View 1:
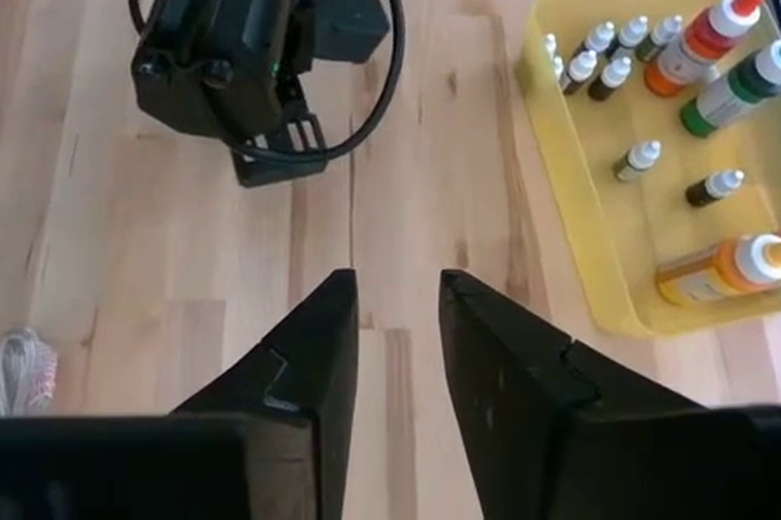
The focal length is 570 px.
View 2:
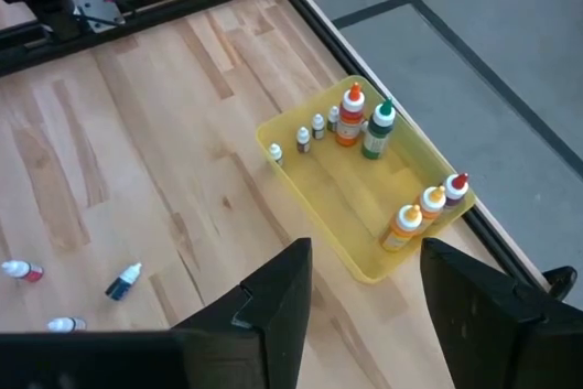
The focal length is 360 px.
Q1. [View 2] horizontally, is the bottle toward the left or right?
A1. Right

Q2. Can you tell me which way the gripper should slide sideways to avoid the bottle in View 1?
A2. Left

